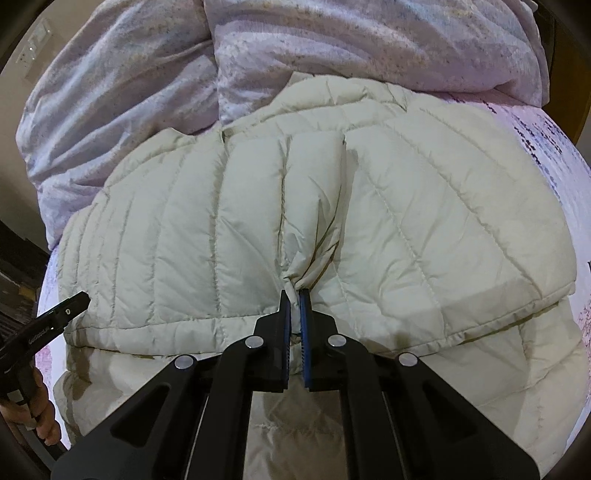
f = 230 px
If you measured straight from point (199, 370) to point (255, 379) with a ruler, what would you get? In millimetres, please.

Estimated: 21 millimetres.

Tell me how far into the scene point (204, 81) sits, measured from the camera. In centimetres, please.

I'd estimate 25.6 centimetres.

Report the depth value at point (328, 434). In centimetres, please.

Close to 7.9 centimetres.

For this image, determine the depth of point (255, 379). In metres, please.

0.065 metres or so.

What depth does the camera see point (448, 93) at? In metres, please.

Somewhere near 0.222 metres.

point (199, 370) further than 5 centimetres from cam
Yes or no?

Yes

